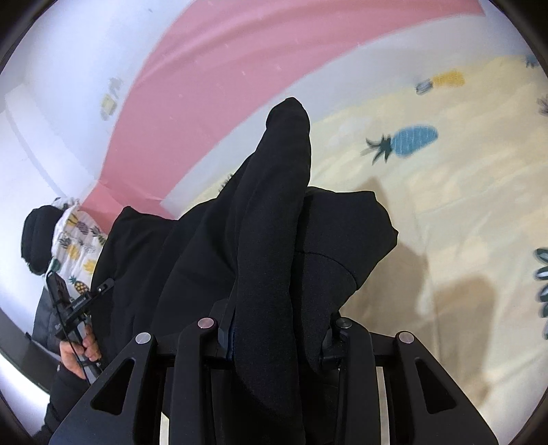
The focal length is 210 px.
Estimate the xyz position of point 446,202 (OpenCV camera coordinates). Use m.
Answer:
(0.234, -0.036, 0.209)

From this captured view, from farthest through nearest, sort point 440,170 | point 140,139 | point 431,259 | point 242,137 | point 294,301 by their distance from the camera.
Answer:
point 140,139, point 242,137, point 440,170, point 431,259, point 294,301

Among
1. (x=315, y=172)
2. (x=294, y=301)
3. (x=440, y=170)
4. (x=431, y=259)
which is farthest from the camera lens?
(x=315, y=172)

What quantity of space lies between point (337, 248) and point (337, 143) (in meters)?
0.439

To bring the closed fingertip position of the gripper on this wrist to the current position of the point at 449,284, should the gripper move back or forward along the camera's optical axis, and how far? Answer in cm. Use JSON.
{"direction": "forward", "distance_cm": 2.6}

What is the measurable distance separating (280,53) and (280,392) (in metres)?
0.694

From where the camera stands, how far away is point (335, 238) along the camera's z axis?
4.21 inches

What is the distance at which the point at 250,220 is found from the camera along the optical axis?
0.111 m

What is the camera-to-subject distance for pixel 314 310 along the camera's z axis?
83mm

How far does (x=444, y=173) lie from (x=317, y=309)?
0.310m

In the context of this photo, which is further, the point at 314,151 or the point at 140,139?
the point at 140,139

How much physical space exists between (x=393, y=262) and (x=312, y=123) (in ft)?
1.734

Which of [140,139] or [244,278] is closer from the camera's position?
[244,278]

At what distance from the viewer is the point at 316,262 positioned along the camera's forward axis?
99 mm

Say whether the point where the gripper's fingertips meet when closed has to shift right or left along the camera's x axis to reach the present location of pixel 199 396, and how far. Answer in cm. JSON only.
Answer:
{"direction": "left", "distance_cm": 2.1}

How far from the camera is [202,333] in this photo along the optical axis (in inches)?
2.82

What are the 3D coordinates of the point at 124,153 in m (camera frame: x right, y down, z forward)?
(-0.787, -0.402, 0.862)

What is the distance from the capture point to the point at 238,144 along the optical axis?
72.5 cm

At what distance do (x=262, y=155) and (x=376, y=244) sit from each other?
95 millimetres

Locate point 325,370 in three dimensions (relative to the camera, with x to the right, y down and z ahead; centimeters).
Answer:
(2.1, 5.6, 6.8)

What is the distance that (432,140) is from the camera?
27.7 cm

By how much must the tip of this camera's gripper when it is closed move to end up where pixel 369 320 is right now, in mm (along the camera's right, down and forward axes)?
(104, 63, 67)

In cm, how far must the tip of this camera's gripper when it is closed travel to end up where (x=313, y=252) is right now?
4.2

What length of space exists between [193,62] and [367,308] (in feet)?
2.637

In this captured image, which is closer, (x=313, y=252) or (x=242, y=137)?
(x=313, y=252)

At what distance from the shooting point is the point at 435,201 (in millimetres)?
225

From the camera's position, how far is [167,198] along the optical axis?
1.043 metres
